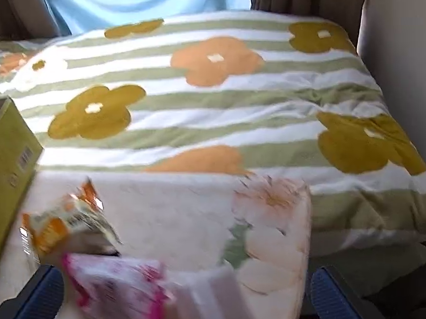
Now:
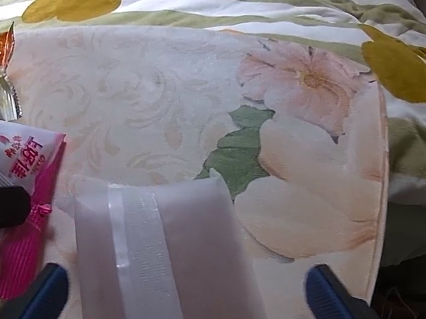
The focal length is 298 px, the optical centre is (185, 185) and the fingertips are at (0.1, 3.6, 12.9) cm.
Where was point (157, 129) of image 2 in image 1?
[195, 242]
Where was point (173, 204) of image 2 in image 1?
[213, 279]
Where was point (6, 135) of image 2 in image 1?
[135, 266]
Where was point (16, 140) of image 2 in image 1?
[141, 267]
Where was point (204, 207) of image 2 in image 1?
[224, 278]
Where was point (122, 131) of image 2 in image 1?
[177, 244]
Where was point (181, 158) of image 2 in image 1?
[209, 256]
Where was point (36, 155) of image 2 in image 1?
[153, 272]
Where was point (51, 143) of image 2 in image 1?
[158, 266]
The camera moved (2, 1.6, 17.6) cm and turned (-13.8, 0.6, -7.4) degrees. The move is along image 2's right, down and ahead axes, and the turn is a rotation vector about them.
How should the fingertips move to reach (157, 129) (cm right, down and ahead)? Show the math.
In image 1: (195, 242)
Lens distortion: too large to triangulate
Depth by eye ≈ 16.6 cm
Right of the camera = (x - centre x) × depth / focal length = (157 - 185) × 16.6 / 298 = -1.6 cm
Down from the camera = (y - centre y) × depth / focal length = (129 - 185) × 16.6 / 298 = -3.1 cm
Offset = (right, down, depth) - fingertips = (-1.6, -3.1, 16.6) - (0.1, 3.6, 12.9) = (-1.7, -6.7, 3.7) cm
Would the fingertips close on that exact spot? no
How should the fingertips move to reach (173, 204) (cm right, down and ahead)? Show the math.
In image 1: (213, 279)
Lens distortion: small
With the camera's turn undone = (213, 279) rotated by (13.8, -0.6, 7.4) degrees = (201, 207)
Disparity in x = 201 - 173 = 28 px
Pixels from centre = 201 - 185 = 16 px
Depth = (focal length × move right - pixels from centre × move ahead) / disparity = (298 × 2 - 16 × 17.6) / 28 = (596 - 281.6) / 28 = 314.4 / 28 = 11.2 cm
Right of the camera = (x - centre x) × depth / focal length = (173 - 185) × 11.2 / 298 = -0.5 cm
Down from the camera = (y - centre y) × depth / focal length = (204 - 185) × 11.2 / 298 = 0.7 cm
Offset = (right, down, depth) - fingertips = (-0.5, 0.7, 11.2) - (0.1, 3.6, 12.9) = (-0.6, -2.9, -1.7) cm
Would the fingertips close on that exact spot? no
